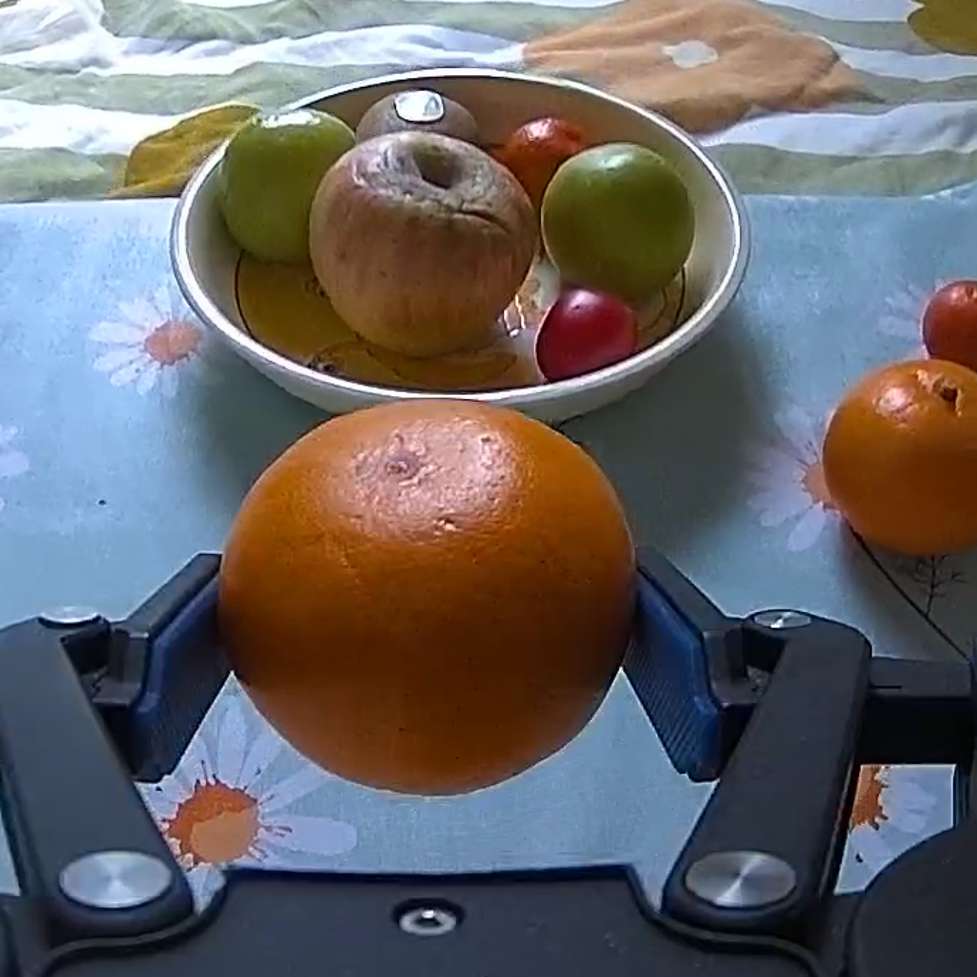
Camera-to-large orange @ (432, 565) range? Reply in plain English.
The large orange @ (432, 565) has a depth from the camera of 12 cm.
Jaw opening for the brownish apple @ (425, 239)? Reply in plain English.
The true width of the brownish apple @ (425, 239) is 7 cm.
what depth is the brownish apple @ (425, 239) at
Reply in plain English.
The brownish apple @ (425, 239) lies at roughly 31 cm from the camera.
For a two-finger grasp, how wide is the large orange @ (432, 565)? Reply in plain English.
Side to side, the width of the large orange @ (432, 565) is about 5 cm.
